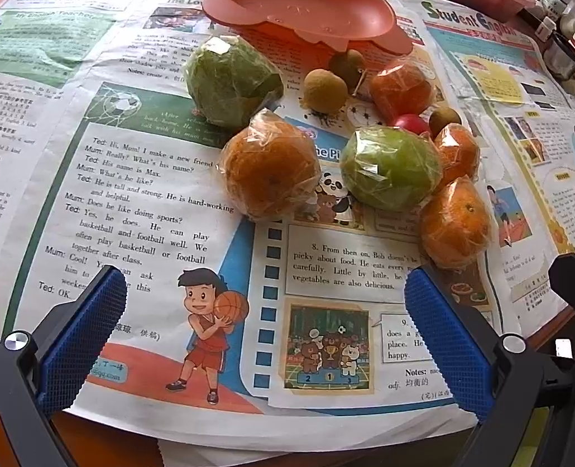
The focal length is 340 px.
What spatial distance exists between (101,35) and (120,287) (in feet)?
0.637

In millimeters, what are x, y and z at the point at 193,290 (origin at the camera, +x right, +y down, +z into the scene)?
(-39, 25, 141)

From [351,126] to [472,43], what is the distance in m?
0.265

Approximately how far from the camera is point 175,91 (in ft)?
0.602

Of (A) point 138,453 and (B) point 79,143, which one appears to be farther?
(B) point 79,143

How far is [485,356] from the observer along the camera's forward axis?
0.232 ft

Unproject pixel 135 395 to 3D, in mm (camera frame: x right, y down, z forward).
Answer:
(-58, 67, 116)

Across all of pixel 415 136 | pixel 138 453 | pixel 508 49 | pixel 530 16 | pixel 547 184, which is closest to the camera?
pixel 138 453

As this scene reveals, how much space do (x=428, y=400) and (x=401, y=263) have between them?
2.84 inches

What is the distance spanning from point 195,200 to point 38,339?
4.08 inches

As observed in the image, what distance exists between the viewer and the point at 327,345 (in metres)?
0.145

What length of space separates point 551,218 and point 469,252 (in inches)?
5.96

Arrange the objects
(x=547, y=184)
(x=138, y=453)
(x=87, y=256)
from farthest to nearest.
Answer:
(x=547, y=184)
(x=87, y=256)
(x=138, y=453)

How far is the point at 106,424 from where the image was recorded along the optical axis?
107mm

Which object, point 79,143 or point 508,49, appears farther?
point 508,49

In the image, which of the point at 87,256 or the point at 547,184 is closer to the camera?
the point at 87,256

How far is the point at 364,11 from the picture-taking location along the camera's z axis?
0.845 ft

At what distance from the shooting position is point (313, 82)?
185 mm

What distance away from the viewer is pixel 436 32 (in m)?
0.305

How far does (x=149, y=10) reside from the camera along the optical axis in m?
0.211

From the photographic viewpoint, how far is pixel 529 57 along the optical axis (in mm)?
361

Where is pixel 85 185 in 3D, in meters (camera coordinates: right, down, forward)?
(-0.098, -0.020, 0.146)

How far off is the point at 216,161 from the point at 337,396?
0.127 meters
